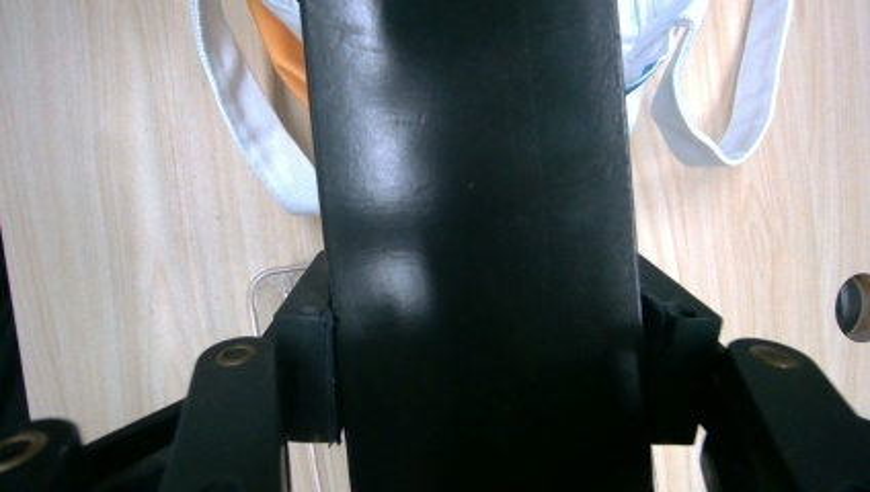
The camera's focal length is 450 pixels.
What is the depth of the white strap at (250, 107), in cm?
21.0
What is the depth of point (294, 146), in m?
0.208
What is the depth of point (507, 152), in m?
0.072
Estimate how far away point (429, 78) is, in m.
0.072
